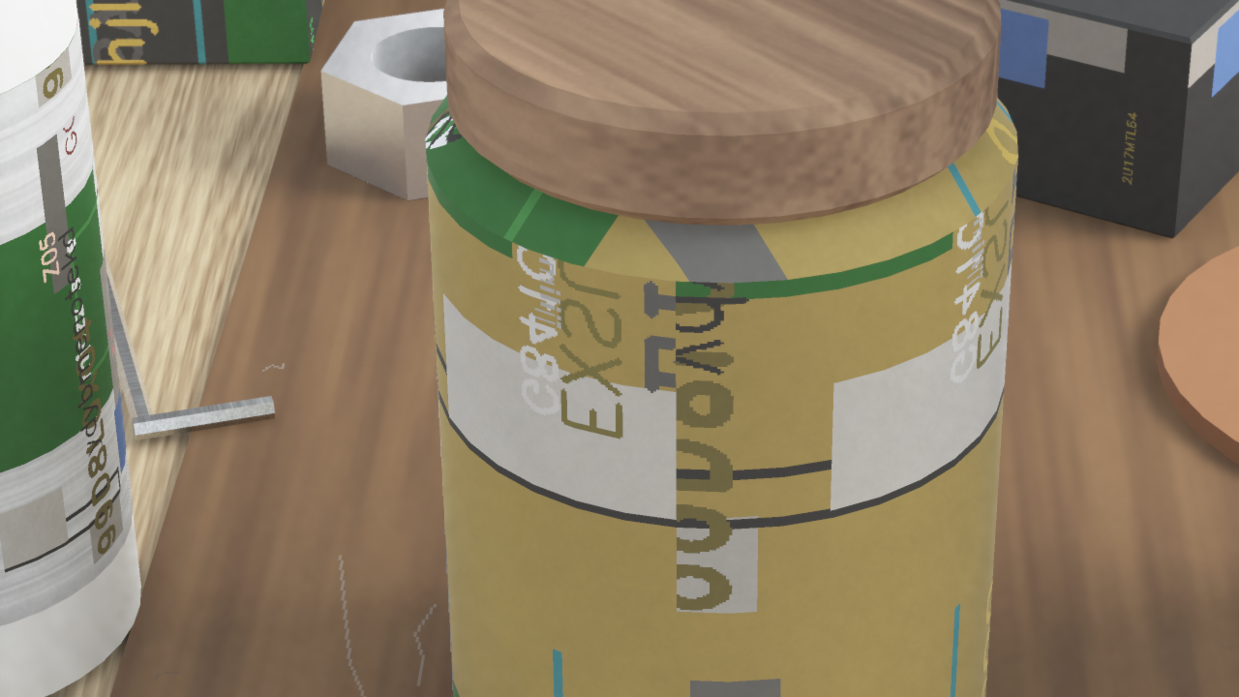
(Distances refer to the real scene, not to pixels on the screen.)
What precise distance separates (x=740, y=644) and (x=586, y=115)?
0.244 feet

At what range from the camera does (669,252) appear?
1.225ft

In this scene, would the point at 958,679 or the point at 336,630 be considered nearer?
the point at 958,679

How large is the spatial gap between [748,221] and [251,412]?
0.568 ft

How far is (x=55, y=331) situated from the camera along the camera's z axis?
17.28 inches

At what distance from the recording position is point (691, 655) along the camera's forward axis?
1.315ft

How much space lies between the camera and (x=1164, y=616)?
47.7 cm

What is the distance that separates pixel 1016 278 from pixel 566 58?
20.3 centimetres

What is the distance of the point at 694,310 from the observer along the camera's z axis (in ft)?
1.228

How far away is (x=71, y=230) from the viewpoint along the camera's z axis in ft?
1.433

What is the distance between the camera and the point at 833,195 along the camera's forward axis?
372mm

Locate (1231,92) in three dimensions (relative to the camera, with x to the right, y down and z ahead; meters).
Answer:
(0.114, -0.047, 0.581)

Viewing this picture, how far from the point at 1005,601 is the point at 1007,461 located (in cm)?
3.9

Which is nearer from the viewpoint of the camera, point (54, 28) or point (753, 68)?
point (753, 68)

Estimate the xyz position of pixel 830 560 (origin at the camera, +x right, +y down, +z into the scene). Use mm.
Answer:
(27, 27, 395)

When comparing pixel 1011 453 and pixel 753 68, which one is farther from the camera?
pixel 1011 453

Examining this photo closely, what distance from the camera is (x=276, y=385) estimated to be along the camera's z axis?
1.762 ft
